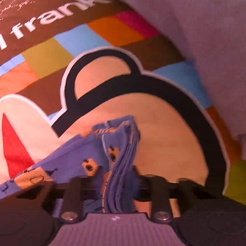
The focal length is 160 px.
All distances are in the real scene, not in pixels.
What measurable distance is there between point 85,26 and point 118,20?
0.060 meters

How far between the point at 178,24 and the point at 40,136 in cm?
22.7

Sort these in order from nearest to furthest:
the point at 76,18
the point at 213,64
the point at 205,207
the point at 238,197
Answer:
the point at 205,207 → the point at 213,64 → the point at 238,197 → the point at 76,18

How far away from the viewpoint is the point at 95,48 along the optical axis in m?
0.226

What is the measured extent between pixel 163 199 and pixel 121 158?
2.68 inches

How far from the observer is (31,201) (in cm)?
6.2

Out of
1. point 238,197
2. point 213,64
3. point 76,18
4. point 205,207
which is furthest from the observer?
point 76,18

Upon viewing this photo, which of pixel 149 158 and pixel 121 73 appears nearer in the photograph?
pixel 149 158

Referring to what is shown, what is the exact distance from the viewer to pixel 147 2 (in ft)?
0.609

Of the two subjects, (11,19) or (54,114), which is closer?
(54,114)

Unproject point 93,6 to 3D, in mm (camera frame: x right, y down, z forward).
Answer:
(-58, -243, 260)

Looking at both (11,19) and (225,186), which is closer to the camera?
(225,186)

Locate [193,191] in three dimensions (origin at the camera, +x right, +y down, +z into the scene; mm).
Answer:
(43, 40, 82)

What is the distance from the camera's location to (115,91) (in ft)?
0.675

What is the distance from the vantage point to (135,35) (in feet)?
0.773

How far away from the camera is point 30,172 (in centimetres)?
15.8

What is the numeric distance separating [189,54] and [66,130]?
7.75 inches

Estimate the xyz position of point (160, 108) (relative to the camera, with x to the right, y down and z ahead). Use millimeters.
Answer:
(48, -19, 202)

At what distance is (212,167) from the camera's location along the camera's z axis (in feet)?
0.593

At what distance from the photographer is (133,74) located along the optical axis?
214mm

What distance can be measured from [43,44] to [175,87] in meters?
0.230

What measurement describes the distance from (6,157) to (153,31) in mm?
301

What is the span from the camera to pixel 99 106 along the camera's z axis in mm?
199
